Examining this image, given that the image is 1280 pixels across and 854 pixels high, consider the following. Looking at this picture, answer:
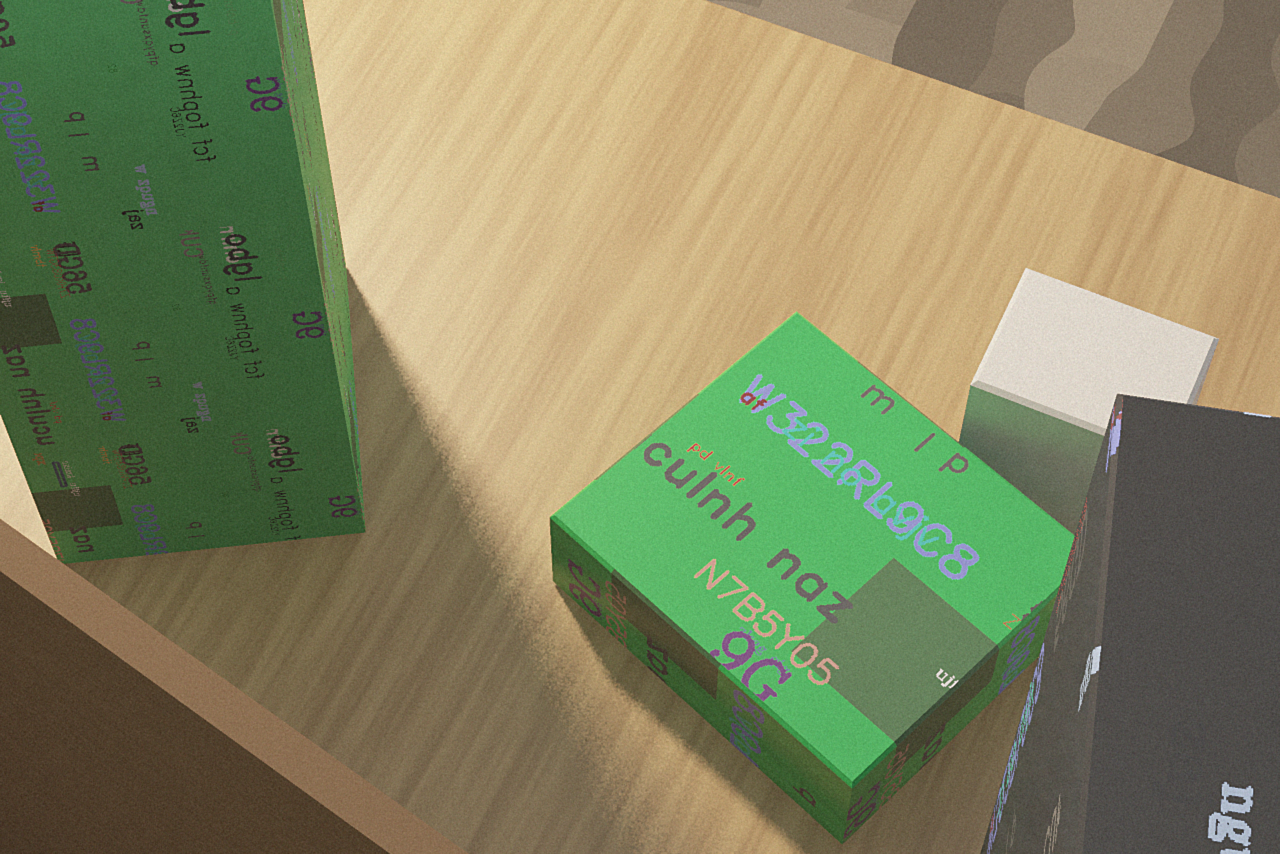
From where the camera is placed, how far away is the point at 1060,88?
5.541ft

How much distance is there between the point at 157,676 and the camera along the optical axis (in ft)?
1.030

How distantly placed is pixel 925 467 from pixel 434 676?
0.106 meters

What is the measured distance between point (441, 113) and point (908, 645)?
0.597 ft

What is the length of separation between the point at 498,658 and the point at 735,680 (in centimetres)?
5.7

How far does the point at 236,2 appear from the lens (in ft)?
1.256

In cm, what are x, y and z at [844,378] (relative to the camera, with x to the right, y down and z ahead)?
(4.1, -1.0, 50.9)

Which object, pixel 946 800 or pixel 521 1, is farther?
pixel 521 1

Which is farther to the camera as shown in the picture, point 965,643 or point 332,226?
point 332,226

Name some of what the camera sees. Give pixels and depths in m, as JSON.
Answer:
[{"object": "block", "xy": [1070, 385], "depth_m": 0.491}]

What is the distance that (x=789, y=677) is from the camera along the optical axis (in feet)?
1.551

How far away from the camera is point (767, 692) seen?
47.1 centimetres

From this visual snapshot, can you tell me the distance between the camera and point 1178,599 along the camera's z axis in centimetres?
32.6

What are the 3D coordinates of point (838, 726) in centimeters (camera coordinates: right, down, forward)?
(3.7, 5.6, 46.7)

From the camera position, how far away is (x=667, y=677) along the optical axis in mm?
498

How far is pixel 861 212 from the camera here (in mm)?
566

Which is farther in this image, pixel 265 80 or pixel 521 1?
pixel 521 1

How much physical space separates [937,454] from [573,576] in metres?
0.076
